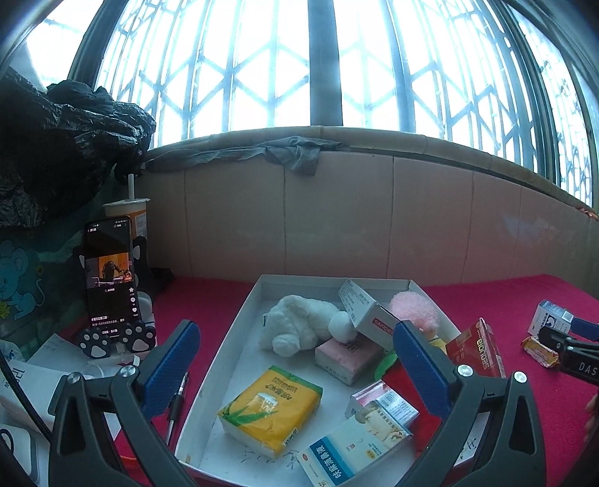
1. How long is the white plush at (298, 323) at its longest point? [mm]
around 89 millimeters
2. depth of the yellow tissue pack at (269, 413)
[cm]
around 13.6 centimeters
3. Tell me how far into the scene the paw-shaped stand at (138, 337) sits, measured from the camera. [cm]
around 19.8 centimeters
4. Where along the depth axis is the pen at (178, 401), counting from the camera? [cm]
around 15.6 centimeters
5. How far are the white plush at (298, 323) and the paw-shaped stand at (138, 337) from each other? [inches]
around 7.0 inches
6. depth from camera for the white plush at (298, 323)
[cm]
around 22.3 centimeters
